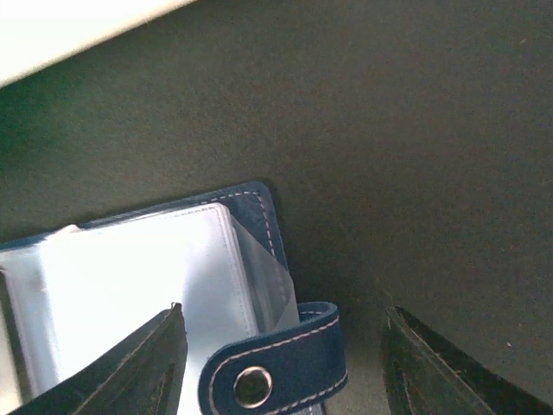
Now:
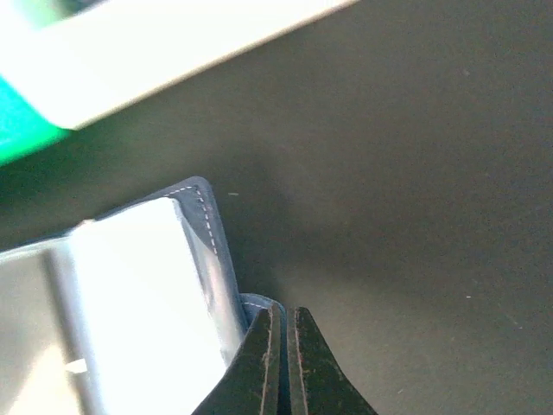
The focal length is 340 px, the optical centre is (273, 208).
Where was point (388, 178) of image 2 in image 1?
[409, 187]
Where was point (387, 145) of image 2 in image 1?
[409, 143]
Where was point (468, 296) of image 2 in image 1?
[509, 344]
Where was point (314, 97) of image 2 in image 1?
[315, 75]
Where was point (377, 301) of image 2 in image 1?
hidden
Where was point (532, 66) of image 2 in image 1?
out of view
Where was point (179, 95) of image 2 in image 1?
[136, 68]
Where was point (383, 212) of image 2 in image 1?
[400, 231]
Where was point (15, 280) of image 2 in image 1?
out of view
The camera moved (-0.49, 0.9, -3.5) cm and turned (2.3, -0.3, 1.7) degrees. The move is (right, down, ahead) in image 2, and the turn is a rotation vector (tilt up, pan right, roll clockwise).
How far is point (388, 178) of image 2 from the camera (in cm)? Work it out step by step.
Match in image 1: (409, 187)
Lens distortion: small
Without the rotation = (409, 187) rotated by (-2.3, 0.3, -1.7) degrees = (410, 197)
Disparity in x = 410 - 388 = 22 px
Pixels from centre = 410 - 273 = 137 px
Depth = (focal length * move right - pixels from centre * move ahead) / disparity = (340 * (-0.49) - 137 * (-3.5)) / 22 = (-166.6 - (-479.5)) / 22 = 312.9 / 22 = 14.2 cm
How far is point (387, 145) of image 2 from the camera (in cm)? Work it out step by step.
Match in image 1: (409, 143)
Lens distortion: small
Without the rotation = (409, 143) rotated by (-2.3, 0.3, -1.7) degrees = (408, 153)
Disparity in x = 408 - 387 = 21 px
Pixels from centre = 408 - 273 = 135 px
Depth = (focal length * move right - pixels from centre * move ahead) / disparity = (340 * (-0.49) - 135 * (-3.5)) / 21 = (-166.6 - (-472.5)) / 21 = 305.9 / 21 = 14.6 cm
